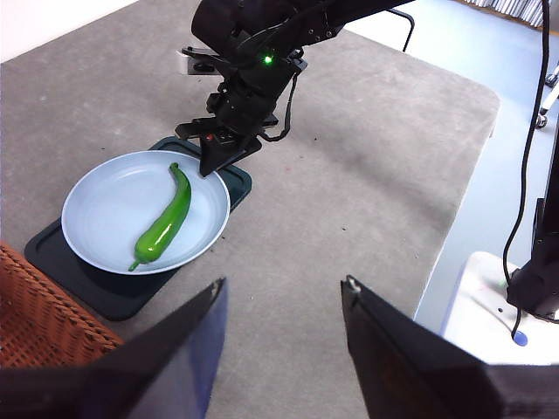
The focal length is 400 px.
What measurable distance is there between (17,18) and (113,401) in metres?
0.828

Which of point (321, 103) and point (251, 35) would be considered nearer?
point (251, 35)

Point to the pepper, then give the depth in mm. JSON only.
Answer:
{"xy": [163, 223], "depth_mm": 494}

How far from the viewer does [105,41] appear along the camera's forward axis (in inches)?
30.01

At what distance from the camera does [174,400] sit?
0.086 metres

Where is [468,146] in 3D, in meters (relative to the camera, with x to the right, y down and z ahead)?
(0.318, -0.112, 0.695)

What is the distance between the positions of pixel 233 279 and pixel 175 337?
1.300 ft

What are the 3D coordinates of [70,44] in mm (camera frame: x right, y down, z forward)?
(-402, -308, 742)

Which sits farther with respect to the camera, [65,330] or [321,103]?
[321,103]

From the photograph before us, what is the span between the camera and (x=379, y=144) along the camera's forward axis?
2.202ft

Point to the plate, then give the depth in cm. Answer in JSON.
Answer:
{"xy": [105, 209], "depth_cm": 51.9}

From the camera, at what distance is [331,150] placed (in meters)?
0.648

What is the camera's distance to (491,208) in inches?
66.02

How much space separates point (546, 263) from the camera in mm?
442

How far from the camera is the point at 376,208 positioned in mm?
580

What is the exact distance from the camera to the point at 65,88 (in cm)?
66.4

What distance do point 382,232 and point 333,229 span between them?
0.069 m

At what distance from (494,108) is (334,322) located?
57.7cm
